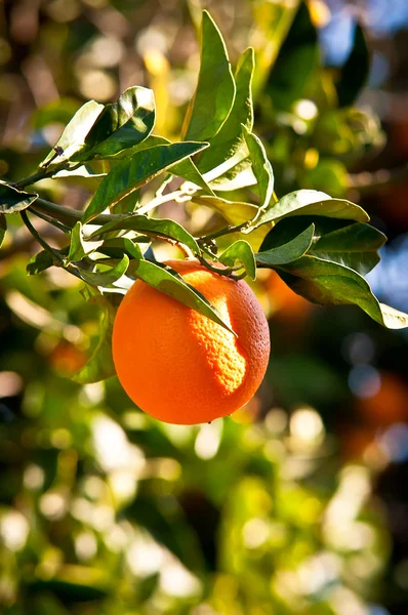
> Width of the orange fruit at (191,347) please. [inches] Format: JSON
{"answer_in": 3.0}
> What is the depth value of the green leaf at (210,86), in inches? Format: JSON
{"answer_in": 22.3}
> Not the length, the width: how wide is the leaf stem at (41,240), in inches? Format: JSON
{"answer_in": 0.1}
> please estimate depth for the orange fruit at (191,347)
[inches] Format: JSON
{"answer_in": 20.2}
